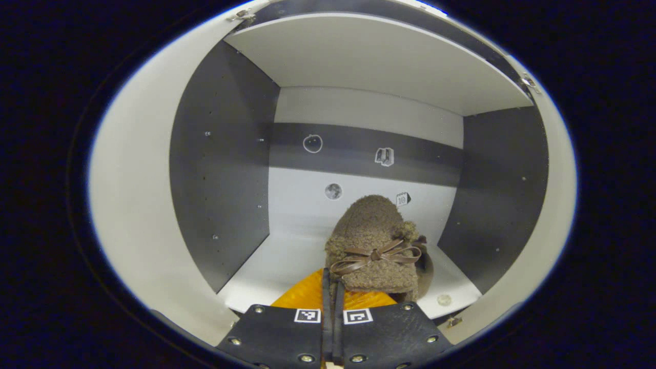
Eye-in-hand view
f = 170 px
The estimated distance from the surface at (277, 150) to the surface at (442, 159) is 42 cm.
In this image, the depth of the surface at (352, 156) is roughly 36 cm.
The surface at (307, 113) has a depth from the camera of 34 cm.
